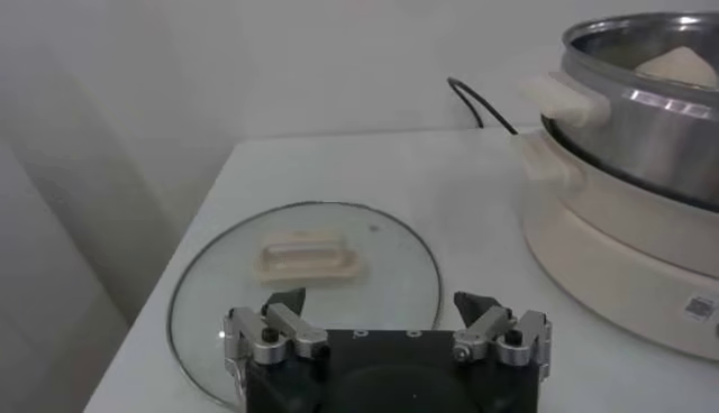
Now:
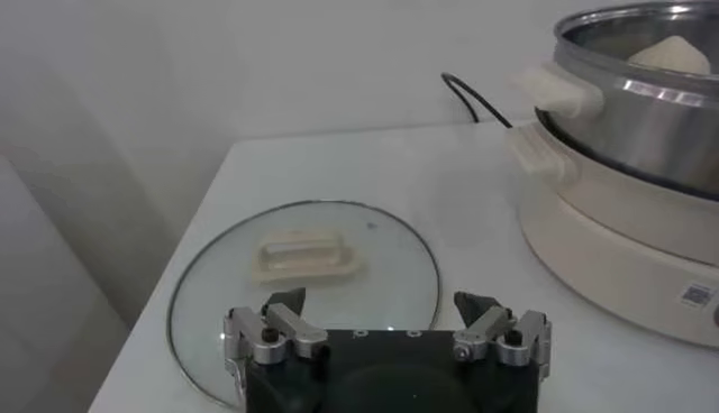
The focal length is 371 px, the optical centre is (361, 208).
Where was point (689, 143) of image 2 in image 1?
[695, 154]
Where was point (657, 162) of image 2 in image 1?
[663, 173]
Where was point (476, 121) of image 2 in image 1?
[481, 127]
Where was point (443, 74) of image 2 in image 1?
[449, 79]
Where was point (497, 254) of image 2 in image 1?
[499, 260]
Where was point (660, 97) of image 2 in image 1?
[667, 107]
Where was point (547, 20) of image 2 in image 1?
[557, 28]
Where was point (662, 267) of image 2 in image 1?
[665, 278]
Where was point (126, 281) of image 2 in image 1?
[126, 276]
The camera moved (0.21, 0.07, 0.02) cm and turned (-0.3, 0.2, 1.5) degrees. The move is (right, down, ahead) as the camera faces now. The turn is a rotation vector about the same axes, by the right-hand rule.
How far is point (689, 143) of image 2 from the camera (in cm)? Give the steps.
Match in image 1: (695, 154)
Lens distortion: small
Without the rotation = (695, 154) rotated by (0.3, -0.2, -1.5) degrees = (691, 143)
Parallax in x = 691 - 689 = 2 px, too small to triangulate
Depth ≈ 25.0 cm
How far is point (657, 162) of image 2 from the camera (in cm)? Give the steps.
Match in image 1: (663, 173)
Lens distortion: small
Without the rotation = (663, 173) rotated by (0.3, -0.2, -1.5) degrees = (660, 163)
Parallax in x = 660 - 657 = 3 px, too small to triangulate
Depth ≈ 26.6 cm
